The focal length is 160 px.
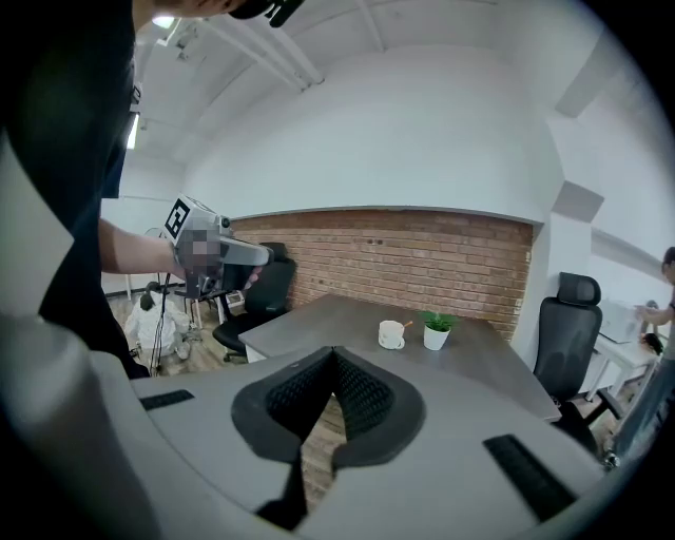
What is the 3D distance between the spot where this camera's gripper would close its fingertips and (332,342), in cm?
57.9

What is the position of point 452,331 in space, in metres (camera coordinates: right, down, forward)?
(0.600, 0.326, 0.706)

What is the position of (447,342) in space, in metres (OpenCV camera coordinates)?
(0.503, 0.335, 0.619)

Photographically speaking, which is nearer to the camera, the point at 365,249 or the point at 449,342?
the point at 449,342

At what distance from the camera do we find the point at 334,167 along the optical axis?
100.3 cm

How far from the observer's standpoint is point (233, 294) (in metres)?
1.446

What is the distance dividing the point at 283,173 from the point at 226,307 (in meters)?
1.231

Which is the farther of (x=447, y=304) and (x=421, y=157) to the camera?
(x=447, y=304)

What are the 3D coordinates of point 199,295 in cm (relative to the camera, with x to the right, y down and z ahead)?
(-22.9, 4.3, 21.4)

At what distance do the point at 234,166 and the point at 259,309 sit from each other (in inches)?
66.05

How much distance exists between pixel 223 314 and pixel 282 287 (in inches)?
23.92

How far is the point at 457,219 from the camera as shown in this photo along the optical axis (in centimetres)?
84.6

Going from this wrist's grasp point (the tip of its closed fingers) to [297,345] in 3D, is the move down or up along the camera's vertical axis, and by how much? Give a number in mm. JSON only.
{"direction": "down", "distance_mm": 246}

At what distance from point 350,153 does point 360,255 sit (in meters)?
0.720

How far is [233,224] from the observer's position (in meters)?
1.755

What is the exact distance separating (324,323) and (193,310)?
2015mm

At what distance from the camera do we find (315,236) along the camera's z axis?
127.7 cm

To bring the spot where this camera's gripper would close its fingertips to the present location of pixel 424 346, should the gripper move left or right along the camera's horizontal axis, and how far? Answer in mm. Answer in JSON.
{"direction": "right", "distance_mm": 376}

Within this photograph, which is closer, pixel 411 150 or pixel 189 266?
pixel 189 266

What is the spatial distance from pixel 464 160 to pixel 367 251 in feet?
2.776

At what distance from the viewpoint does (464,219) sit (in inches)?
32.53

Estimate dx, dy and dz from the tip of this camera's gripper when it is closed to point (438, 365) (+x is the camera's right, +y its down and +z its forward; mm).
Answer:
(372, 299, 375)

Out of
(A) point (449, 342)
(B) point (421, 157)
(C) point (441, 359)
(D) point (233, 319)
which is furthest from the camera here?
(D) point (233, 319)

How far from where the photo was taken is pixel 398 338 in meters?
0.577

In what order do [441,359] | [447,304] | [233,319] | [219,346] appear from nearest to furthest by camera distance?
1. [441,359]
2. [447,304]
3. [233,319]
4. [219,346]

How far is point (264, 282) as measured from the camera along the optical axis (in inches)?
53.80

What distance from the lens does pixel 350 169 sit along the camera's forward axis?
37.77 inches
